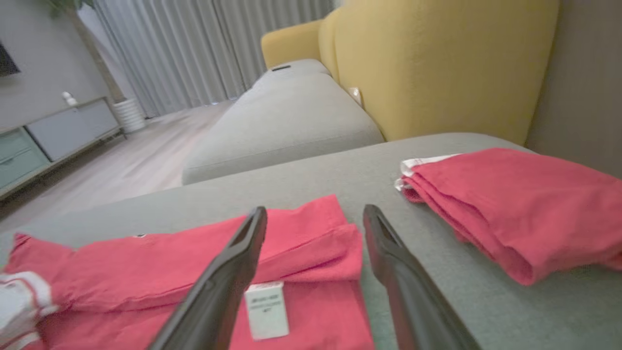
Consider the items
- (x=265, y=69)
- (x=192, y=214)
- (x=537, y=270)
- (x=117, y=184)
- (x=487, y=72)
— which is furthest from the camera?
(x=265, y=69)

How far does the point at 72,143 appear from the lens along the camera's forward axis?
2.06 metres

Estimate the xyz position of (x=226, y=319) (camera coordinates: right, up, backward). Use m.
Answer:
(-0.023, -0.034, -0.064)

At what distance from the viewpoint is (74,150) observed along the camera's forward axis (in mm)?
2074

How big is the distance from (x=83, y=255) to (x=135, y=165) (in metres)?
1.99

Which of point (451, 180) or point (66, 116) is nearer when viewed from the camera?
point (451, 180)

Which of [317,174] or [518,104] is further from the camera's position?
[518,104]

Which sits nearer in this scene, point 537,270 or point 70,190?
point 537,270

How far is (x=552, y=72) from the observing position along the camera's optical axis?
45.7 cm

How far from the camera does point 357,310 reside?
16.8 centimetres

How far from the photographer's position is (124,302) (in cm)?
19.5

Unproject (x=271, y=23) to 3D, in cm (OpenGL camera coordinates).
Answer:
(-53.4, 228.4, -314.0)

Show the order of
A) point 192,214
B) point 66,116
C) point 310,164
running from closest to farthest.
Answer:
point 192,214 < point 310,164 < point 66,116

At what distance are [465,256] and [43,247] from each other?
1.347ft

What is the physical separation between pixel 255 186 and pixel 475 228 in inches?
10.99

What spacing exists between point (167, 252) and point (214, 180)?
21.6 centimetres

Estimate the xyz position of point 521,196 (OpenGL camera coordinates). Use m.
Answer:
(0.162, -0.002, -0.180)

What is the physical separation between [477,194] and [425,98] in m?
0.38

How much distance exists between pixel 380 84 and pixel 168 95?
3.91 meters

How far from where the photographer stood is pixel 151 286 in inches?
8.08

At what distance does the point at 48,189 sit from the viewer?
5.972 ft

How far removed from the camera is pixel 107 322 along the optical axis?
195 millimetres

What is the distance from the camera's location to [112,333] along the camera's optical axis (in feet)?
0.61
